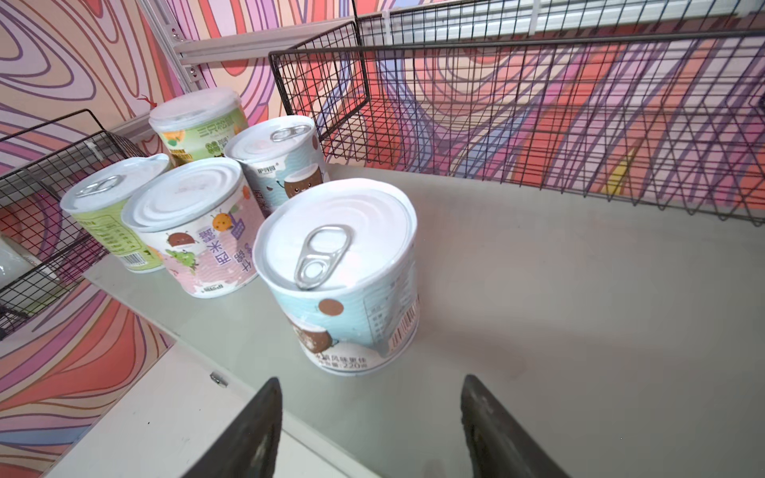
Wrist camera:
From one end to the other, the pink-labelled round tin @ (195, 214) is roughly 9.3 cm.
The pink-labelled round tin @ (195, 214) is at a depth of 15.4 cm.
